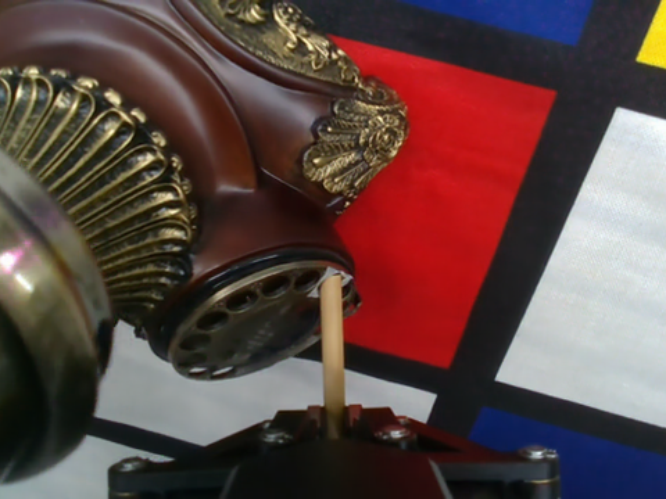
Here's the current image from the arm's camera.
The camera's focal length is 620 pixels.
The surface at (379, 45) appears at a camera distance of 27.8 cm.
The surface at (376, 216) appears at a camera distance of 32.0 cm.
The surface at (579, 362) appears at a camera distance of 34.4 cm.
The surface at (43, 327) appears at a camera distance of 7.3 cm.
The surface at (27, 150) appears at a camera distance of 19.5 cm.
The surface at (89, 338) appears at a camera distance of 7.9 cm.
